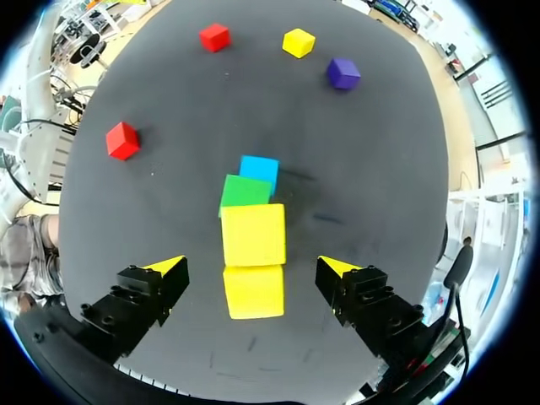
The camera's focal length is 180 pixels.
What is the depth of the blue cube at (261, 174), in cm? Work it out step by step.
Actual size ≈ 3.0 cm
Edge pixels: (240, 172), (277, 177)
Size in pixels = √((277 - 240)² + (177 - 172)²) = 37 px
Distance = focal length × actual size / size in pixels = 180 × 3.0 / 37 = 14.6 cm
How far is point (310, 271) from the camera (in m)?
0.170
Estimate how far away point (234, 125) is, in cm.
17.7
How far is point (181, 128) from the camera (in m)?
0.176
